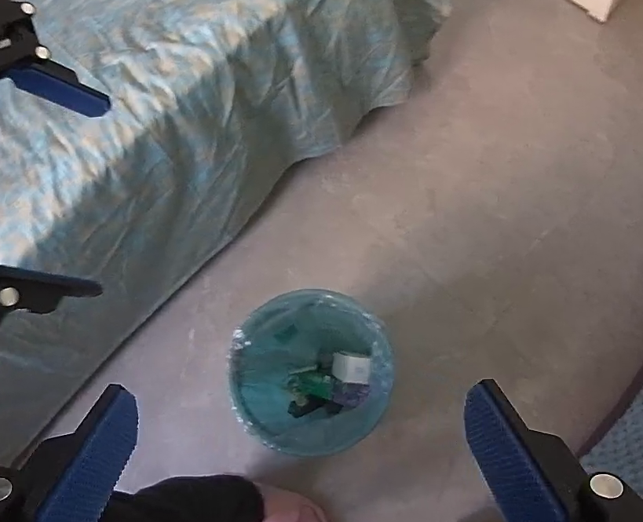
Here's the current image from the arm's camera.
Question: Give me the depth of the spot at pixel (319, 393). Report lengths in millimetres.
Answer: approximately 740 mm

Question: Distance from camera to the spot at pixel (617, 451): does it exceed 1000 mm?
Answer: no

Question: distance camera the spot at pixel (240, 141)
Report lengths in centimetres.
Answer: approximately 74.8 cm

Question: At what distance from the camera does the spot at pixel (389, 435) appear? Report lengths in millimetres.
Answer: approximately 797 mm

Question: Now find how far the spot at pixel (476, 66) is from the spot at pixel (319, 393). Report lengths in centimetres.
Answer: approximately 80.9 cm

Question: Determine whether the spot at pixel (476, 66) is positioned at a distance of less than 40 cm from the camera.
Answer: no

